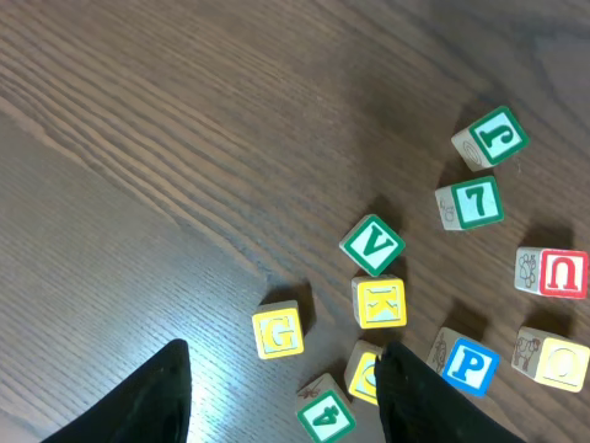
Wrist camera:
the yellow-topped end cube at pixel (x=275, y=318) z distance from camera - 261 mm
the yellow-topped end cube at pixel (x=275, y=318) lateral displacement - 2 mm left
